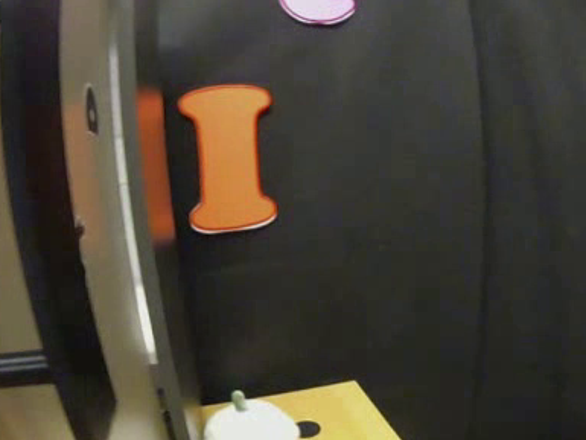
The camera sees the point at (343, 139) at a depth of 106.4 cm.
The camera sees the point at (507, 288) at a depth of 109.0 cm.
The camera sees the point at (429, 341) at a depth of 116.3 cm.
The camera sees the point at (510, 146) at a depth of 106.6 cm.
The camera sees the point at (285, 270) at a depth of 105.8 cm.
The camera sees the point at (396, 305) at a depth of 113.5 cm.
